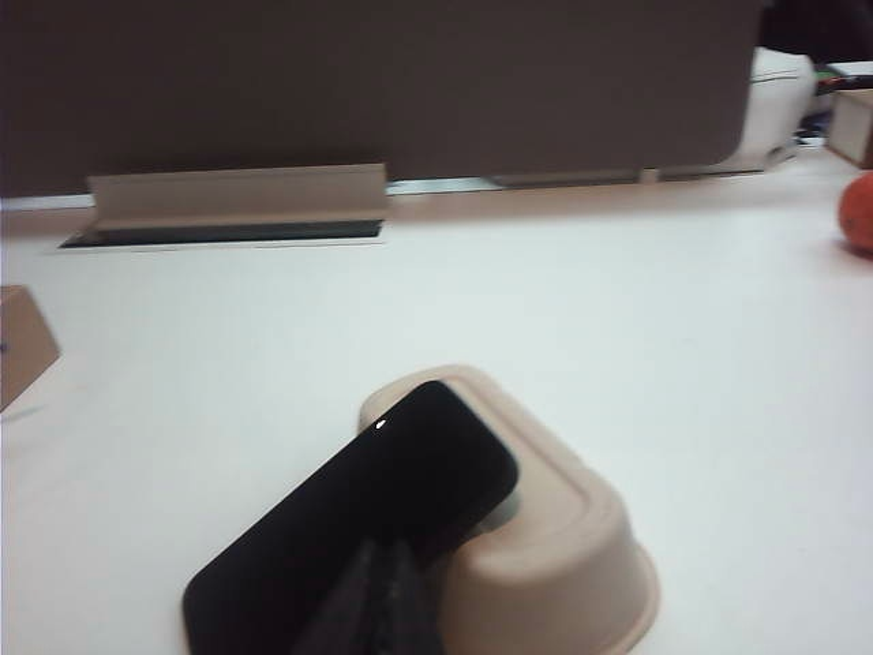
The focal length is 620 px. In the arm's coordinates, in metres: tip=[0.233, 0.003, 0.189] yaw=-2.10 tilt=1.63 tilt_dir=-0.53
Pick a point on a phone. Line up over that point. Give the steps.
Phone: at (426, 471)
Where the gripper would land: below the image
Gap right in the image ≈ -0.008 m
Gap up in the image ≈ 0.147 m
Image right, in the arm's axes = (cos(yaw), sin(yaw)) = (cos(-2.10), sin(-2.10)) = (-0.505, -0.863)
Image up, in the arm's axes = (-sin(yaw), cos(yaw)) = (0.863, -0.505)
Move = gap right × image right + gap up × image up = -0.008 × (-0.505, -0.863) + 0.147 × (0.863, -0.505) = (0.131, -0.067) m
Goal = tip + move = (0.233, 0.003) + (0.131, -0.067) = (0.364, -0.064) m
Length of the move = √(0.131² + (-0.067)²) = 0.147 m
Lined up to begin with (within 0.02 m)? 0.147 ≥ 0.02, so no
